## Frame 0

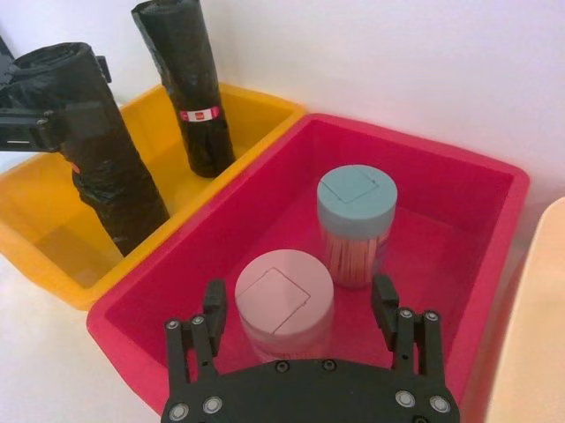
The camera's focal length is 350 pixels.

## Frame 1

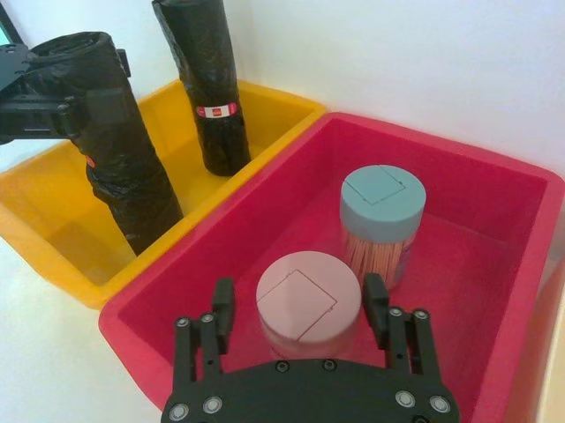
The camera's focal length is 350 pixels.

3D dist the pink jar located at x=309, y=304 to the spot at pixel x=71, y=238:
9.8 in.
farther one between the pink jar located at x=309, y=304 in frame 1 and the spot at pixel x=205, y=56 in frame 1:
The spot at pixel x=205, y=56 in frame 1.
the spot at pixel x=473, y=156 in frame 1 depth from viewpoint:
9.5 in.
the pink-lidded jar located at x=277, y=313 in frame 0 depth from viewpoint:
6.3 in.
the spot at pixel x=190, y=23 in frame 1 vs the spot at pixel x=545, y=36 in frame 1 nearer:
The spot at pixel x=545, y=36 in frame 1.
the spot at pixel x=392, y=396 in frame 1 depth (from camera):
3.8 in.
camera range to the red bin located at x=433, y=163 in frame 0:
10.2 in.
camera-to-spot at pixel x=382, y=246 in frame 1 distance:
8.0 in.
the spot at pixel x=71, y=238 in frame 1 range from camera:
12.1 in.
